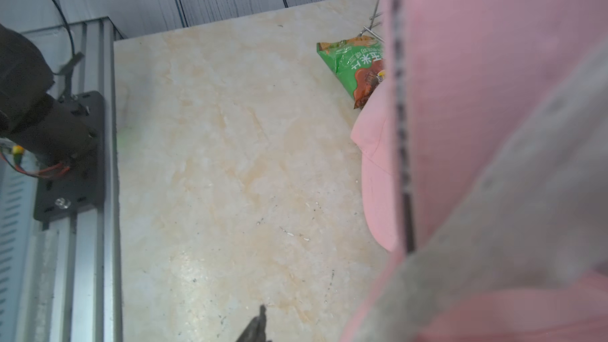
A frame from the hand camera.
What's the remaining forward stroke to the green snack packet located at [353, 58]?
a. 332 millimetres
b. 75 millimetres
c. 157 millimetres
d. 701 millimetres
a
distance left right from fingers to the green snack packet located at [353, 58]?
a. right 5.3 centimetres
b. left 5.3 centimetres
a
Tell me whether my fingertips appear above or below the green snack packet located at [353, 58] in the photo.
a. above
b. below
b
